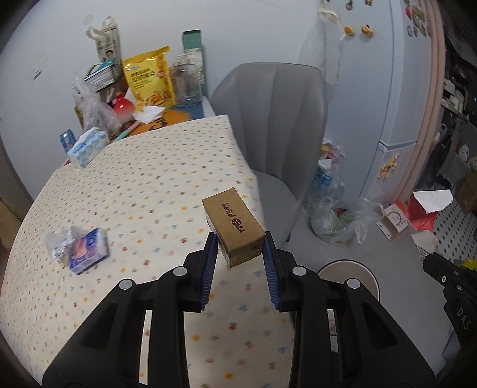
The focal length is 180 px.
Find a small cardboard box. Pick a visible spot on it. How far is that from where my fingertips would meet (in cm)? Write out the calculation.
Where the fingertips would meet: at (238, 239), depth ≈ 13.1 cm
Small cardboard box: at (241, 236), depth ≈ 11.0 cm
Forward = object depth - fingertip depth = 11.0 - 13.1 = -2.1 cm
Right of the fingertips ≈ 0.2 cm
Down from the fingertips ≈ -0.7 cm
Distance = sqrt(forward^2 + right^2 + down^2) = sqrt((-2.1)^2 + 0.2^2 + (-0.7)^2) = 2.2 cm
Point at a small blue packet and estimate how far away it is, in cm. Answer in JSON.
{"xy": [88, 249], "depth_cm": 18.4}
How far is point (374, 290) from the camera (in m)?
0.388
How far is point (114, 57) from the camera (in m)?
0.558
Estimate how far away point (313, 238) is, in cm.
101.5
